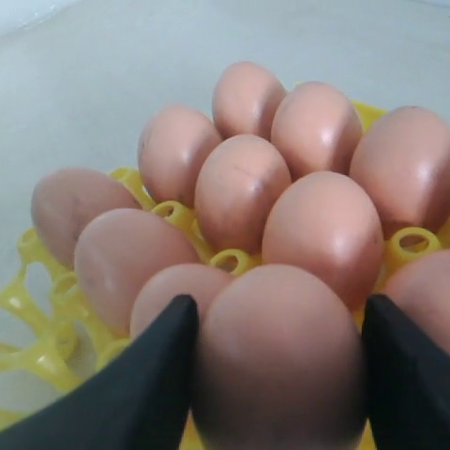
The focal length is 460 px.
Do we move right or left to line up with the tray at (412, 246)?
From what I can see, right.

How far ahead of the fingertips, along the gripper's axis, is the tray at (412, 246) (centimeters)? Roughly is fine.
5 cm in the pointing direction.

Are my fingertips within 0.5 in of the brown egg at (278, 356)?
no

